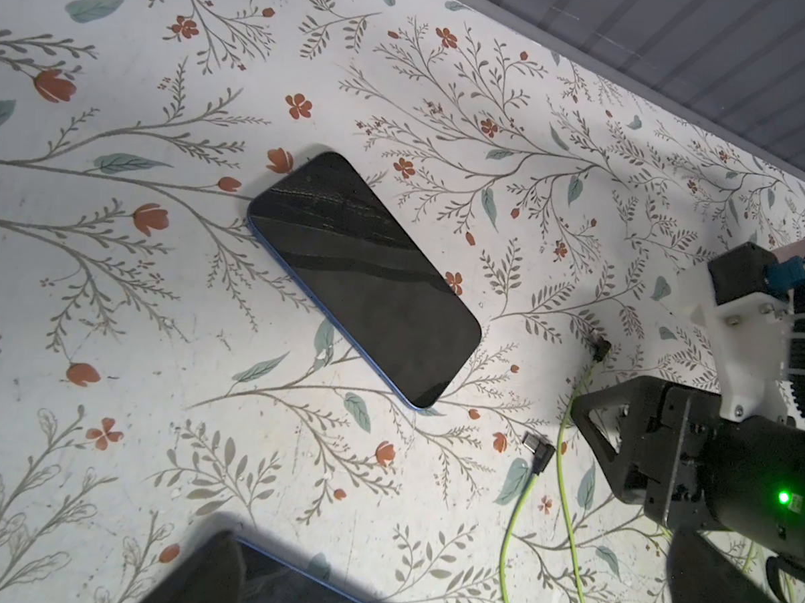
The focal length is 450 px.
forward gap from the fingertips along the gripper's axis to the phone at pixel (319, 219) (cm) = 19
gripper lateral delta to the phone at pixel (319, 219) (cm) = 7 left
